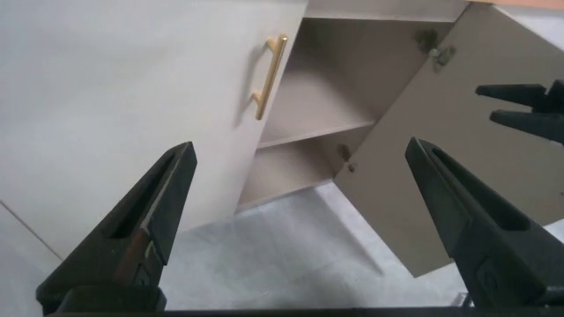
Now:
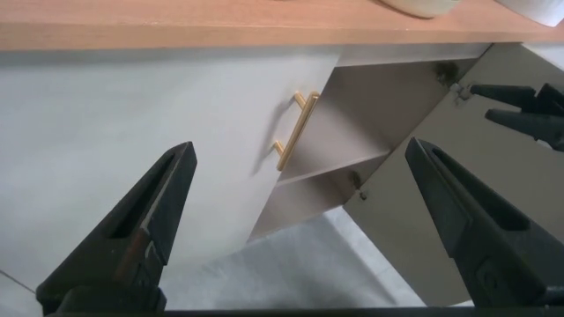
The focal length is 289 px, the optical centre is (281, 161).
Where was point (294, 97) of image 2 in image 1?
[267, 43]
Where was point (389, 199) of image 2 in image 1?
[375, 169]
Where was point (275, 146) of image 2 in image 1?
[253, 97]
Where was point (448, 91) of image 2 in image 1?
[427, 57]
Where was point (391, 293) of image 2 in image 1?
[379, 264]
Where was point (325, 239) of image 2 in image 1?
[316, 212]
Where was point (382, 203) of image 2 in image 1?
[369, 174]
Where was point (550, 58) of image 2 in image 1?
[519, 19]
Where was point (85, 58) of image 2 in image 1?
out of view
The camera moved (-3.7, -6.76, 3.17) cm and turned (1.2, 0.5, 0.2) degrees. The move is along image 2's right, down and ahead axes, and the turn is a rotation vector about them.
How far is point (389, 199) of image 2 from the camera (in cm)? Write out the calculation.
Match in image 1: (375, 169)
Lens distortion: small
Without the rotation = (375, 169) rotated by (-1.2, -0.5, -0.2) degrees = (372, 175)
Disparity in y = 175 − 199 = -24 px
Pixels from centre = 175 − 161 = 14 px
Depth = (focal length × move down − pixels from centre × move ahead) / disparity = (289 × (-6.76) − 14 × 3.17) / (-24) = (-1953.64 − 44.38) / (-24) = -1998.02 / (-24) = 83.3 cm
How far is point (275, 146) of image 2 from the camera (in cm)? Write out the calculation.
Match in image 1: (253, 97)
Lens distortion: small
Without the rotation = (253, 97) rotated by (-1.2, -0.5, -0.2) degrees = (250, 103)
Disparity in y = 103 − 146 = -43 px
Pixels from centre = 103 − 161 = -58 px
Depth = (focal length × move down − pixels from centre × move ahead) / disparity = (289 × (-6.76) − (-58) × 3.17) / (-43) = (-1953.64 − (-183.86)) / (-43) = -1769.78 / (-43) = 41.2 cm
